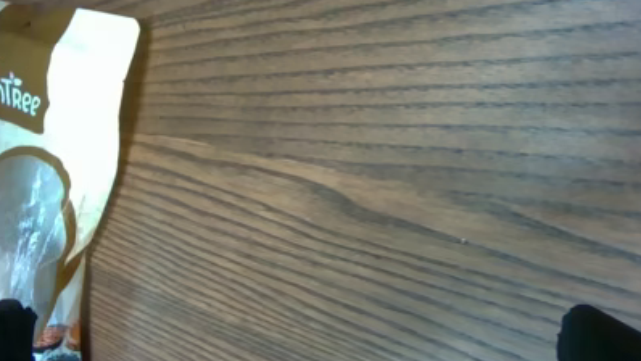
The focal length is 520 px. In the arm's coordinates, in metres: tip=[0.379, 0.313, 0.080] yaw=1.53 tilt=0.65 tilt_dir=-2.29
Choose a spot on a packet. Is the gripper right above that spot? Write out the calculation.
Packet: pixel (26, 134)
Where the gripper would land: (446, 235)
Gap right in the image ≈ -0.206 m
Gap up in the image ≈ 0.030 m
Image right, in the arm's axes = (cos(yaw), sin(yaw)) = (cos(1.53), sin(1.53)) = (0.041, 0.999)
Image up, in the arm's axes = (-sin(yaw), cos(yaw)) = (-0.999, 0.041)
Move = gap right × image right + gap up × image up = -0.206 × (0.041, 0.999) + 0.030 × (-0.999, 0.041) = (-0.038, -0.205) m
Target = tip + move = (0.379, 0.313) + (-0.038, -0.205) = (0.341, 0.108) m
Distance to move = √((-0.038)² + (-0.205)²) = 0.208 m
Lined up (within 0.02 m)? 0.208 ≥ 0.02, so no
